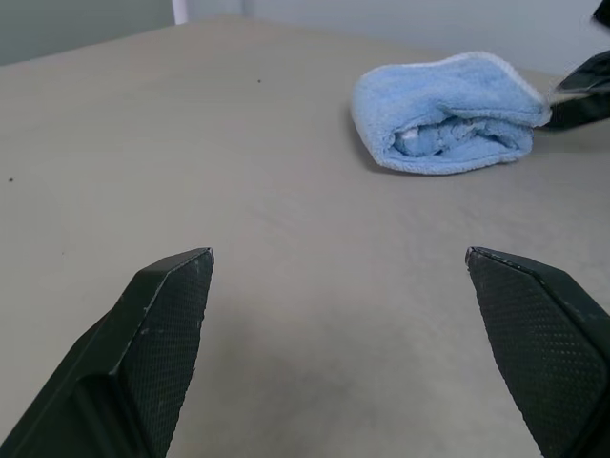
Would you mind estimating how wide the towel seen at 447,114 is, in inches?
5.9 in
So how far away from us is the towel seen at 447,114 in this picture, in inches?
11.4 in
